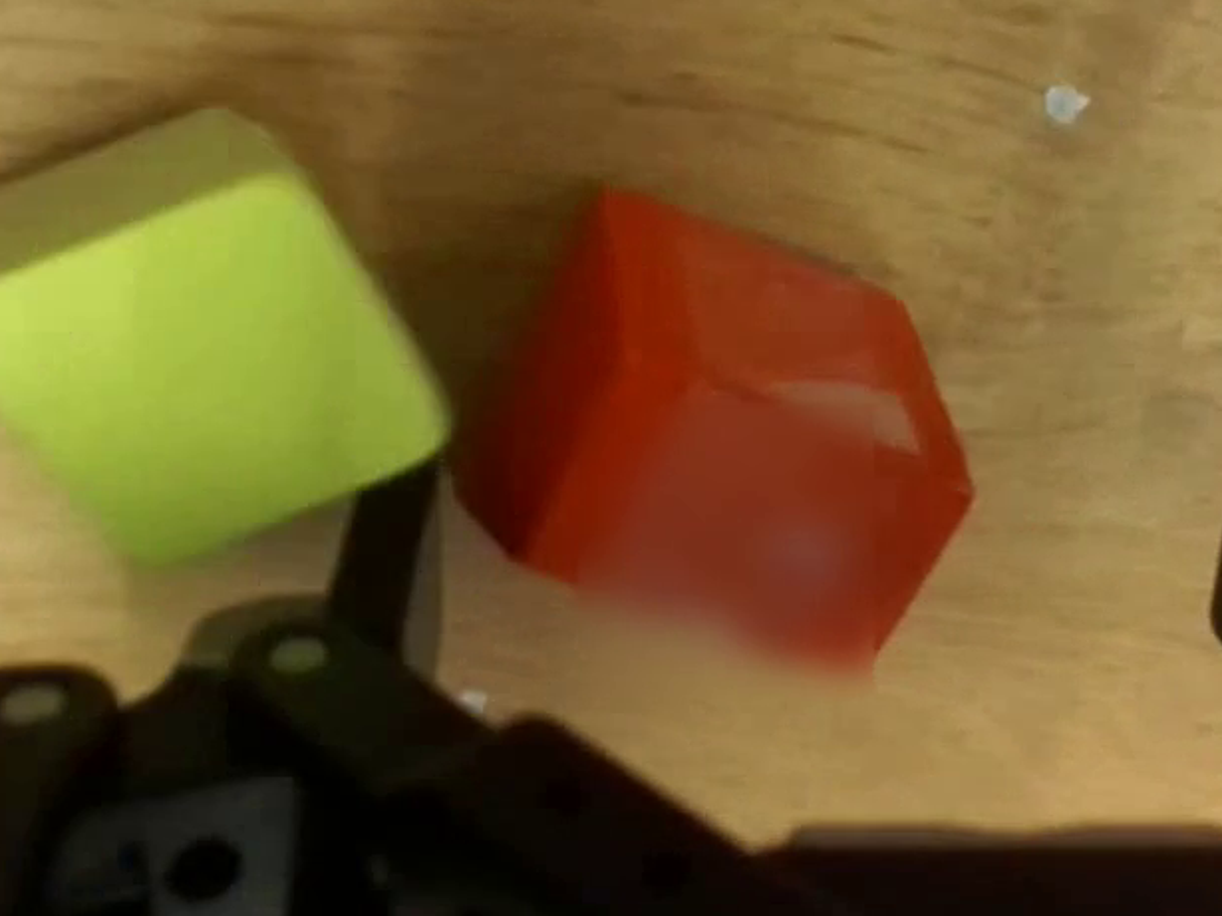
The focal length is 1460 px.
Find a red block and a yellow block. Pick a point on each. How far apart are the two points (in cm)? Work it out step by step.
Red block: pixel (716, 430), depth ≈ 13.3 cm
Yellow block: pixel (201, 352), depth ≈ 12.1 cm
Difference across the image ≈ 4.4 cm
Depth difference = 13.3 - 12.1 = 1.2 cm
Distance = √(difference across the image² + depth difference²) = √(4.4² + 1.2²) = 4.6 cm
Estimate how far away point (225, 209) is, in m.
0.116
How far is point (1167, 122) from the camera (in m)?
0.166
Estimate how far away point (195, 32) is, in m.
0.140
